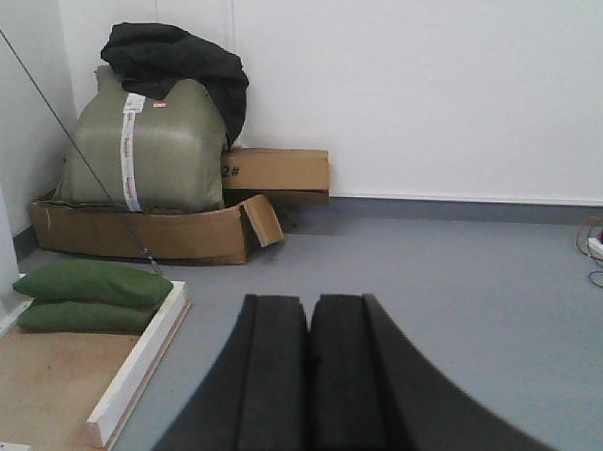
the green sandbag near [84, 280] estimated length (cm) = 45.4
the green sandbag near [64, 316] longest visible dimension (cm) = 41.1
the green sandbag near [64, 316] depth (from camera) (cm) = 158.9
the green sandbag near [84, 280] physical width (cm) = 13.3
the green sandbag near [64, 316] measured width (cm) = 8.7
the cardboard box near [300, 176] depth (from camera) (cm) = 217.5
